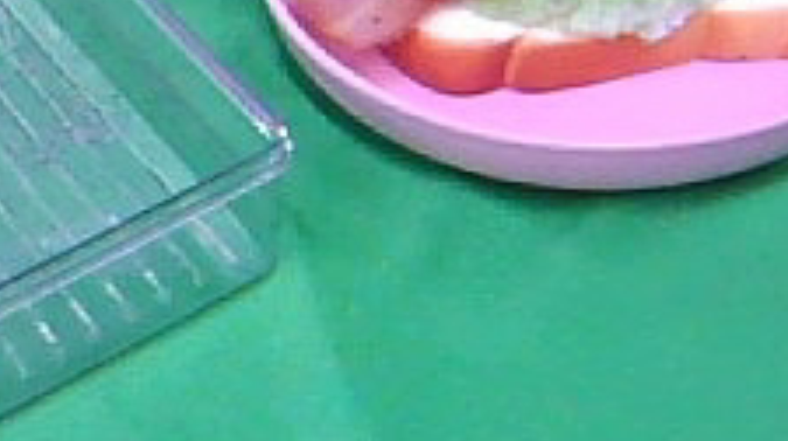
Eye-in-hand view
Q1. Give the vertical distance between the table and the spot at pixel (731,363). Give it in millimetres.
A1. 0 mm.

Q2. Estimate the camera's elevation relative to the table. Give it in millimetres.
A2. 360 mm.

